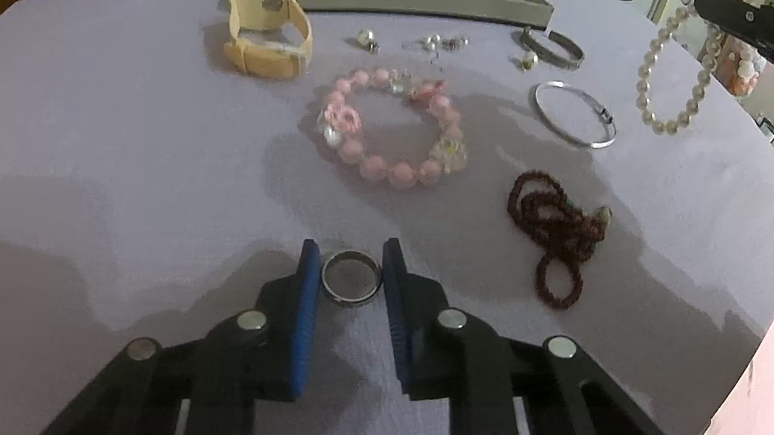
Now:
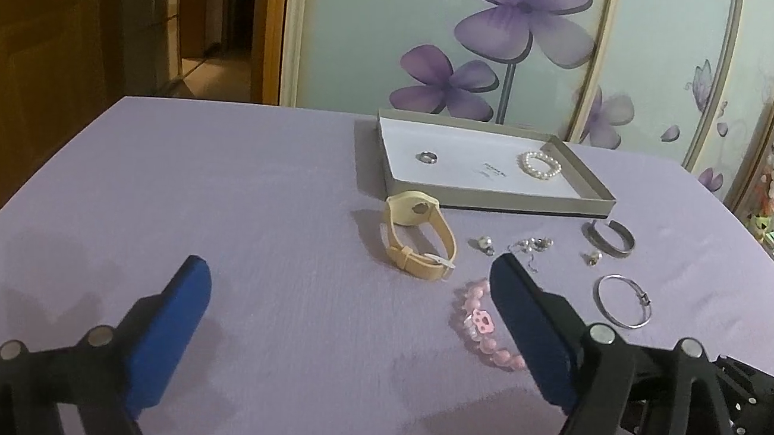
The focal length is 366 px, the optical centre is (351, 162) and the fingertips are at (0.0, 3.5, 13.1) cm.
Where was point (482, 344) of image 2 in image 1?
[343, 150]
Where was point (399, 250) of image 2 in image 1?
[234, 44]
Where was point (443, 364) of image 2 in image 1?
[285, 178]
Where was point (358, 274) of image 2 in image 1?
[188, 84]
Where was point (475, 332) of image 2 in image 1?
[332, 133]
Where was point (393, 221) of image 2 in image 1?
[240, 23]
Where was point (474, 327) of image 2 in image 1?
[330, 126]
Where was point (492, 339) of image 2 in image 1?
[357, 142]
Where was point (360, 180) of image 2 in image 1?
[222, 1]
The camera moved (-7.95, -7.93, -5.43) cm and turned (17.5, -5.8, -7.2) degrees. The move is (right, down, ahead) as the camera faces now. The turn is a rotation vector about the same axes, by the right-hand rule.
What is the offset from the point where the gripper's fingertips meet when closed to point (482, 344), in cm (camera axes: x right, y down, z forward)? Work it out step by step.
Match in image 1: (343, 150)
Lens distortion: too large to triangulate
Depth ~ 21.6 cm
Right of the camera ~ 8.9 cm
Down from the camera ~ 12.4 cm
Offset = (right, down, depth) - fingertips = (8.9, 12.4, 21.6) - (0.0, 3.5, 13.1) = (8.9, 8.9, 8.5) cm
Would closing now pinch that exact spot? no
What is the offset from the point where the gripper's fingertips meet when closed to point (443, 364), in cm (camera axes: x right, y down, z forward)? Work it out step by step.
Match in image 1: (285, 178)
Lens distortion: too large to triangulate
Depth ~ 20.7 cm
Right of the camera ~ 6.0 cm
Down from the camera ~ 13.2 cm
Offset = (right, down, depth) - fingertips = (6.0, 13.2, 20.7) - (0.0, 3.5, 13.1) = (6.0, 9.7, 7.6) cm
Would closing now pinch that exact spot? no
